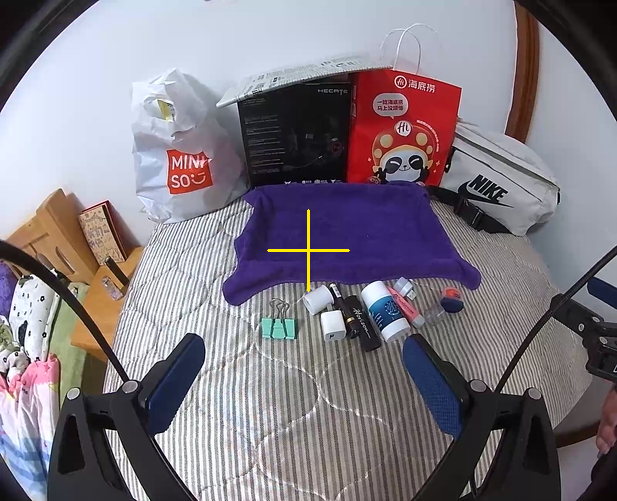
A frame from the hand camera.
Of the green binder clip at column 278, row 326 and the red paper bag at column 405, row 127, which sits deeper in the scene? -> red paper bag
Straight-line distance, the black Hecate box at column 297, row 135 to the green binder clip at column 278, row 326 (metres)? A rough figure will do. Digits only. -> 0.35
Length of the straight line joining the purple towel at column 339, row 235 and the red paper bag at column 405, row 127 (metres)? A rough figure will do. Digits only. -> 0.26
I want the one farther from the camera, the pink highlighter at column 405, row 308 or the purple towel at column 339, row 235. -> purple towel
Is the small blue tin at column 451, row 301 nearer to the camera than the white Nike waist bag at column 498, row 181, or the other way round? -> small blue tin
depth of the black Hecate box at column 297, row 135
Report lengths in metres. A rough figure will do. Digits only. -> 0.40
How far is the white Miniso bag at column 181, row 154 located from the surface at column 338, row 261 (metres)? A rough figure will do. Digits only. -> 0.32
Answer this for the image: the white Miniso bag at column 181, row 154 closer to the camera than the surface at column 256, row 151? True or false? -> true
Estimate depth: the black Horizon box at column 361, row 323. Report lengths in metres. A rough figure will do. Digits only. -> 0.29
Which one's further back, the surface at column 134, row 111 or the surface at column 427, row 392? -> surface at column 134, row 111
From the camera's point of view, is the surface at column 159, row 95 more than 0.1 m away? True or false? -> true
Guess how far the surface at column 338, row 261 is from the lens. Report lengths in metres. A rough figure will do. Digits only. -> 0.32
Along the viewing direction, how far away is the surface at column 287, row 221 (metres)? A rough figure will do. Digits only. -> 0.42
